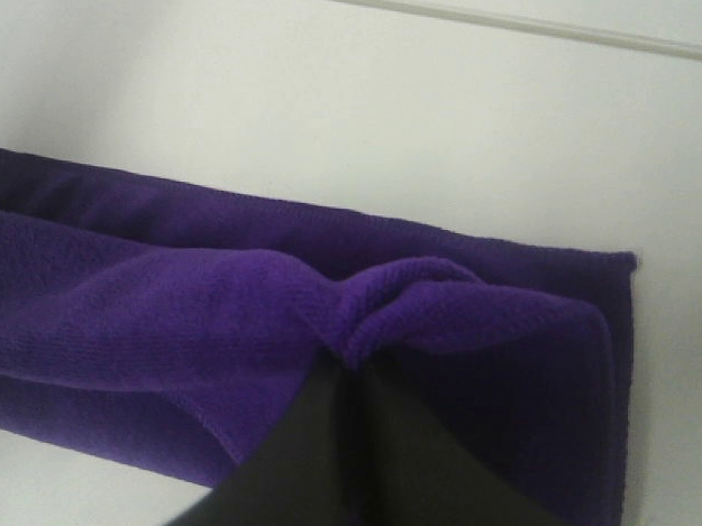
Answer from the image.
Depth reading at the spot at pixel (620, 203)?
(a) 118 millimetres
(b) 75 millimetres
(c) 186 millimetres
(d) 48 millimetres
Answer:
c
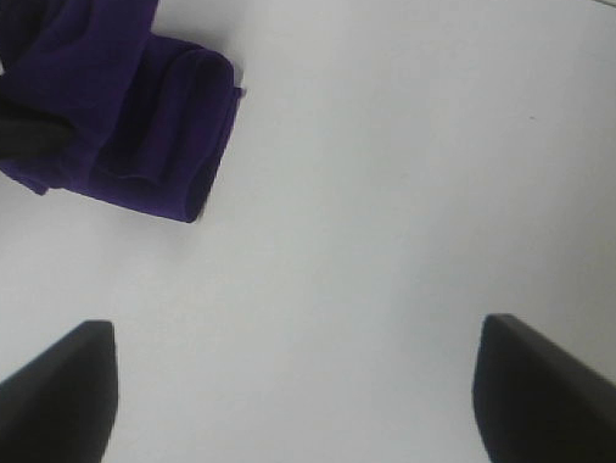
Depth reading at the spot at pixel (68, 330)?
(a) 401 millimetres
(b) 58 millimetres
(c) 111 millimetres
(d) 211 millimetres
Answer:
a
